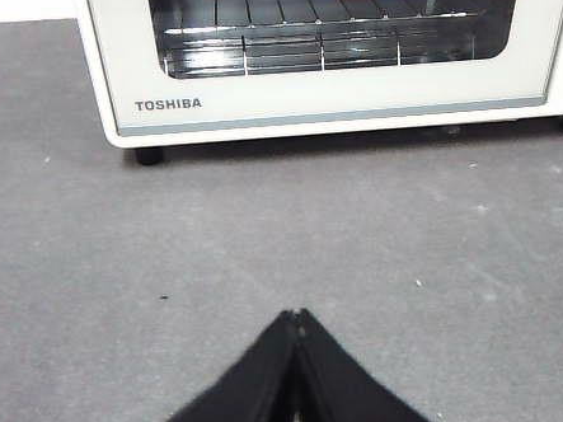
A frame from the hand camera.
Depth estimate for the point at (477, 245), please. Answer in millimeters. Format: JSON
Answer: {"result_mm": 324}
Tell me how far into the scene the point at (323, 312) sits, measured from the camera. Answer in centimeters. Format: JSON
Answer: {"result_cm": 28.8}
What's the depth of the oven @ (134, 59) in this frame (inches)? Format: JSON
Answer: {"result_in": 13.9}
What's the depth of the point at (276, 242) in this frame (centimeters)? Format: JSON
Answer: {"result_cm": 33.5}
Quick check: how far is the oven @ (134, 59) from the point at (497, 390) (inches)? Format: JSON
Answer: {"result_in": 10.6}
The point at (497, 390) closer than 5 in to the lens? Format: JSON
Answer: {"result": false}
